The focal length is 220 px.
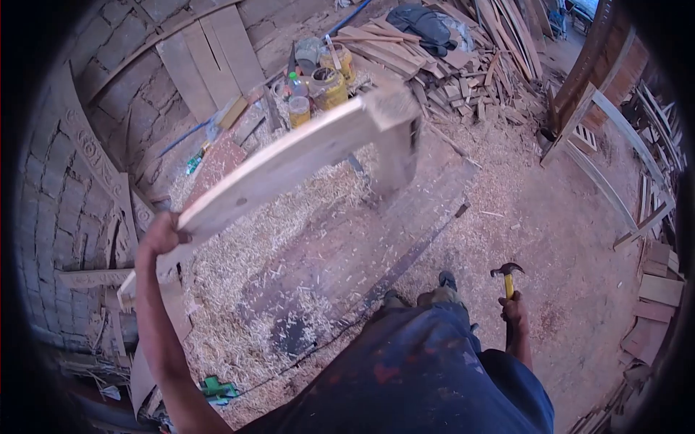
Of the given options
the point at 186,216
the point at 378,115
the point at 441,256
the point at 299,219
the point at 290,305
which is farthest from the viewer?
the point at 441,256

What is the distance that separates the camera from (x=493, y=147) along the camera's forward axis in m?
1.20

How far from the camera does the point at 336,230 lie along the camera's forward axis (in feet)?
2.72

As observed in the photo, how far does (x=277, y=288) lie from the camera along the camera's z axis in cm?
81.3

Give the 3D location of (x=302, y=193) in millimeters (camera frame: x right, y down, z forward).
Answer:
(-207, -119, 878)

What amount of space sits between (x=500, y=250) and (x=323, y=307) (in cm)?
129.3

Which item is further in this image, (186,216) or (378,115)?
(186,216)

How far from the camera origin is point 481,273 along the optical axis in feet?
4.38

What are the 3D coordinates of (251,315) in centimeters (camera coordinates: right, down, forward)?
(-43.3, 39.3, 80.5)

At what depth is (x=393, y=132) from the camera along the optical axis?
1.018 ft

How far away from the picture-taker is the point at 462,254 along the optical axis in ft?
4.52

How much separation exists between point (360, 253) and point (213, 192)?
0.55 m

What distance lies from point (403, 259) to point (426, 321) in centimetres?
73.1

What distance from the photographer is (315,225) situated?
2.779ft

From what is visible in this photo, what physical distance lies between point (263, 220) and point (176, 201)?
0.62 meters

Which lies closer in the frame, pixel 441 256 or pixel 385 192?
pixel 385 192

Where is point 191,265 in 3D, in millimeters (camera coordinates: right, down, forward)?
(-767, 205, 827)

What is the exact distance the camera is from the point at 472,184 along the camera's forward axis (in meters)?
1.32

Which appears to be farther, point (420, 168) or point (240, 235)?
point (240, 235)

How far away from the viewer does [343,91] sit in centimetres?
82.5

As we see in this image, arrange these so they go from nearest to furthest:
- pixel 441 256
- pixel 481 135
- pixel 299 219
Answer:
pixel 299 219, pixel 481 135, pixel 441 256

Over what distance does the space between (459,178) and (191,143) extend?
1329 millimetres

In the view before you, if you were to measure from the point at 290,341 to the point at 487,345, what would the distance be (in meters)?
1.34
